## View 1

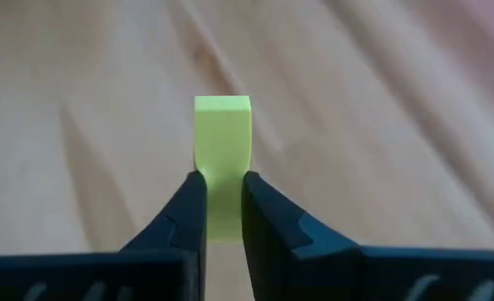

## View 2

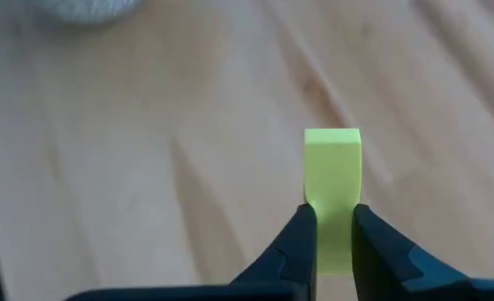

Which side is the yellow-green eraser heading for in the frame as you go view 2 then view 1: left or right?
left

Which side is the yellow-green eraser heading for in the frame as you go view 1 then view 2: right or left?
right

